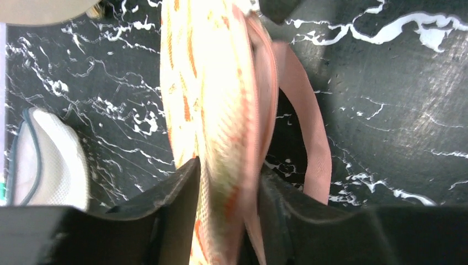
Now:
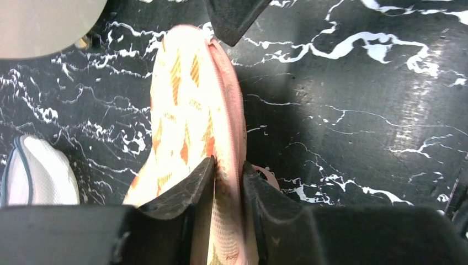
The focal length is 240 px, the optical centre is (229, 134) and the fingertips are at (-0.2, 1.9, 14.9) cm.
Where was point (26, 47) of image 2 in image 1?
[35, 13]
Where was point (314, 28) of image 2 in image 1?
[358, 6]
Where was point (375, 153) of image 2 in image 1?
[413, 154]
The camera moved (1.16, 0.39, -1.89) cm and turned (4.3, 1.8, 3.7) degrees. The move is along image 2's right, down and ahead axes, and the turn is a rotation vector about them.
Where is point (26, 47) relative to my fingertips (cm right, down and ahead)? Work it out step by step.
In image 1: (35, 13)
Lens distortion: small
Without the rotation = (35, 13) rotated by (-4.3, -1.8, -3.7) degrees = (22, 45)
Disparity in x = 22 - 26 = -4 px, too small to triangulate
Depth ≈ 25.6 cm
Right of the camera ≈ -22.1 cm
Down from the camera ≈ -9.5 cm
From the fingertips = (right, down, depth) - fingertips = (-22.1, -9.5, 25.6) - (-0.2, 1.9, 14.9) = (-21.9, -11.4, 10.7) cm
Would the fingertips close on that exact spot? no
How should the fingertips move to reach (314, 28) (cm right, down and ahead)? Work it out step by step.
In image 1: (358, 6)
Lens distortion: small
Without the rotation = (358, 6) rotated by (-4.3, -1.8, -3.7) degrees = (336, 23)
Disparity in x = 336 - 314 = 22 px
Pixels from centre = 336 - 229 = 107 px
Depth = (focal length * move right - pixels from centre * move ahead) / disparity = (240 * 1.16 - 107 * (-1.89)) / 22 = (278.4 - (-202.23)) / 22 = 480.63 / 22 = 21.8 cm
Right of the camera ≈ 7.8 cm
Down from the camera ≈ -9.8 cm
From the fingertips = (right, down, depth) - fingertips = (7.8, -9.8, 21.8) - (-0.2, 1.9, 14.9) = (8.0, -11.7, 6.9) cm
Would the fingertips close on that exact spot? no
